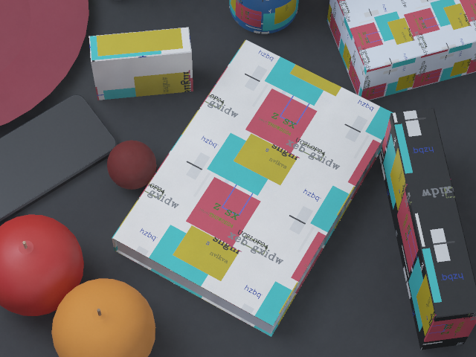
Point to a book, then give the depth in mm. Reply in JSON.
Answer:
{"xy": [254, 187], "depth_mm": 1050}

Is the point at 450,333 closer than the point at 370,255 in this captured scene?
Yes

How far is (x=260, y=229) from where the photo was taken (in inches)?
40.69

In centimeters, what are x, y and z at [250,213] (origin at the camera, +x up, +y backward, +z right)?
(-2.9, -104.0, 1.0)

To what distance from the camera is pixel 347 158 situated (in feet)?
3.490

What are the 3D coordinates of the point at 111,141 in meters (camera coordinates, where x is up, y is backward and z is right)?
(0.033, -1.091, -0.113)

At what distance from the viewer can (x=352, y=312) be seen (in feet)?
3.391

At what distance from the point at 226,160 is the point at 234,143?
18mm

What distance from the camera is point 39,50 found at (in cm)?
112.9

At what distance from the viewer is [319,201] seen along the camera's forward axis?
41.15 inches

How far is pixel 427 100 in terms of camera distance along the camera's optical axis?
3.684ft

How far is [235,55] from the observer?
1108 mm

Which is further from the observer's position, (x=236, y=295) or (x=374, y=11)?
(x=374, y=11)

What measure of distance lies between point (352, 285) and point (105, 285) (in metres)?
0.216

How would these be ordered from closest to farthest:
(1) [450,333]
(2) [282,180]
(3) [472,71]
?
(1) [450,333] → (2) [282,180] → (3) [472,71]

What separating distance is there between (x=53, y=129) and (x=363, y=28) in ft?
0.951

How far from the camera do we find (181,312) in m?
1.032

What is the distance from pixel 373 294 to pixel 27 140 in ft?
1.093
